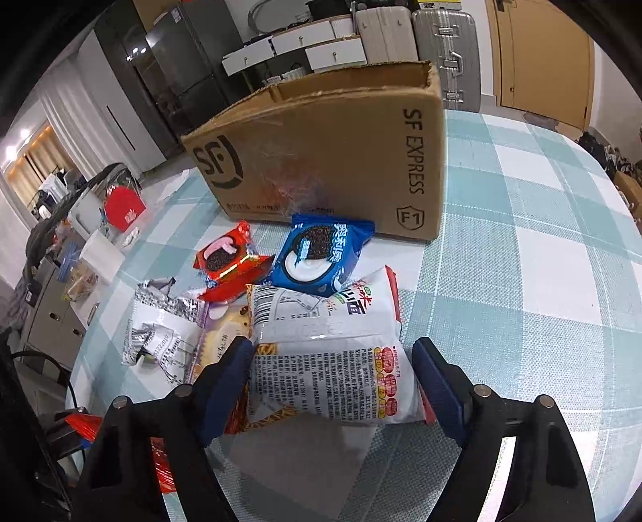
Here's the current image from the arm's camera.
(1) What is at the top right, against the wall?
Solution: A wooden door
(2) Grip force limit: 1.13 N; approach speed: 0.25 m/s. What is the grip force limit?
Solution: 1.13 N
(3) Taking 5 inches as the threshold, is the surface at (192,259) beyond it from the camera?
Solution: yes
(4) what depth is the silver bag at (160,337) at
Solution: ~5.4 inches
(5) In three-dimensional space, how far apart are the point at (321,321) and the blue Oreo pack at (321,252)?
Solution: ~2.6 inches
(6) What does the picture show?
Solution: A gripper reaches toward a pile of snack packets on a checked tablecloth, with a cardboard box behind them and a room with suitcases in the background.
